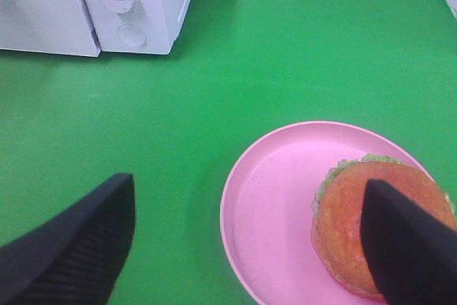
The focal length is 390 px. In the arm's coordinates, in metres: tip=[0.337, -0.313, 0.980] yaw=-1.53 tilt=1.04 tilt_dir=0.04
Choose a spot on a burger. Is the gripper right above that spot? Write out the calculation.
Burger: pixel (340, 214)
Where the gripper would land: below the image
Gap right in the image: about 0.068 m
Gap up in the image: about 0.062 m
Image right, in the arm's axes = (cos(yaw), sin(yaw)) = (cos(-1.53), sin(-1.53)) = (0.041, -0.999)
Image up, in the arm's axes = (-sin(yaw), cos(yaw)) = (0.999, 0.041)
Move = gap right * image right + gap up * image up = 0.068 * (0.041, -0.999) + 0.062 * (0.999, 0.041) = (0.065, -0.065) m
Goal = tip + move = (0.337, -0.313) + (0.065, -0.065) = (0.402, -0.378) m
Length of the move = sqrt(0.065^2 + (-0.065)^2) = 0.092 m
Lined up (within 0.02 m)? 0.092 >= 0.02, so no
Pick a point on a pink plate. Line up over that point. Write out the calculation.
Pink plate: pixel (268, 218)
Where the gripper would land: below the image
Gap right in the image: about 0.023 m
Gap up in the image: about 0.091 m
Image right, in the arm's axes = (cos(yaw), sin(yaw)) = (cos(-1.53), sin(-1.53)) = (0.041, -0.999)
Image up, in the arm's axes = (-sin(yaw), cos(yaw)) = (0.999, 0.041)
Move = gap right * image right + gap up * image up = 0.023 * (0.041, -0.999) + 0.091 * (0.999, 0.041) = (0.092, -0.019) m
Goal = tip + move = (0.337, -0.313) + (0.092, -0.019) = (0.429, -0.332) m
Length of the move = sqrt(0.092^2 + (-0.019)^2) = 0.094 m
Lined up already (within 0.02 m)? 0.094 >= 0.02, so no
